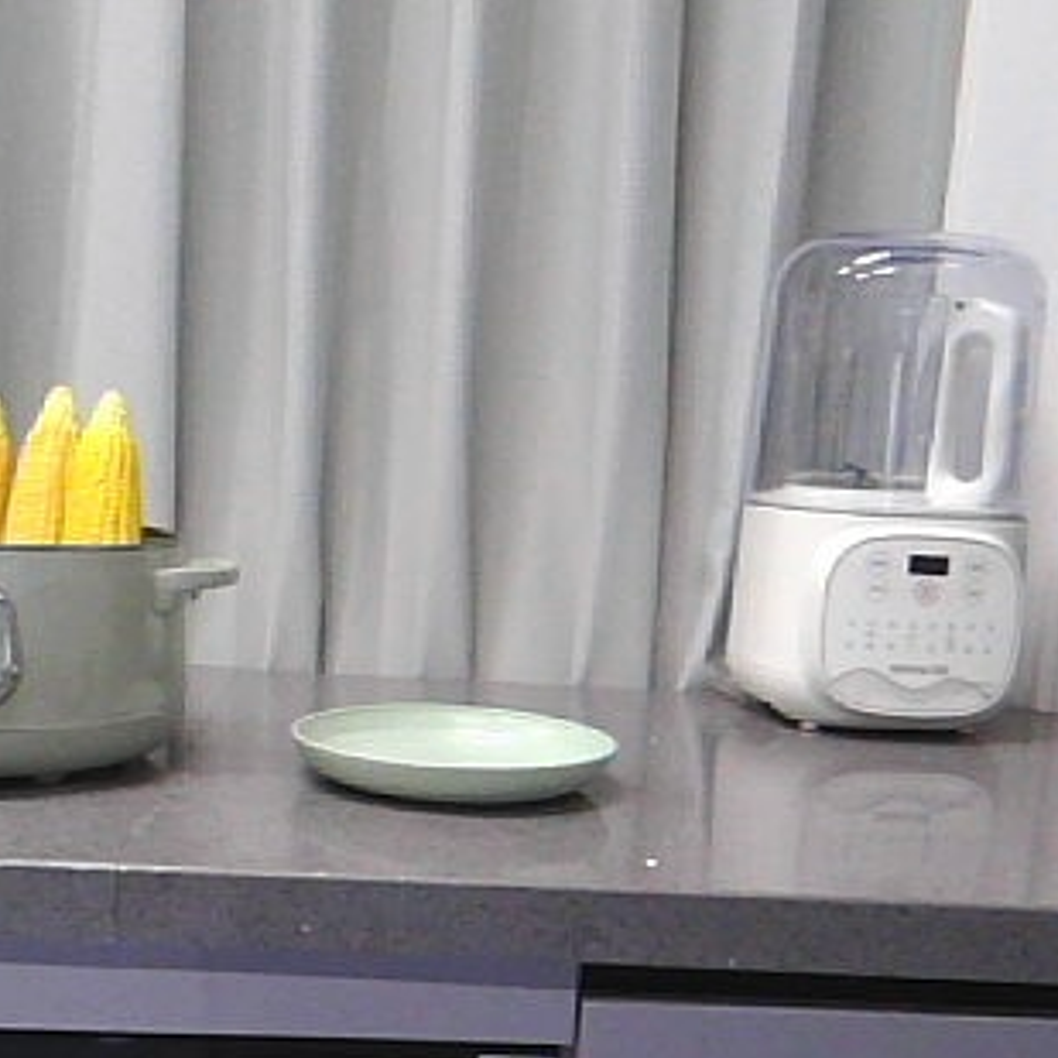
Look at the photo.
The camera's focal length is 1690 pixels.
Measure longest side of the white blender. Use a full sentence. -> Judging from the image, the white blender is about 0.36 m long.
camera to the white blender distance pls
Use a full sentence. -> Looking through the camera, the white blender is about 1.23 m away.
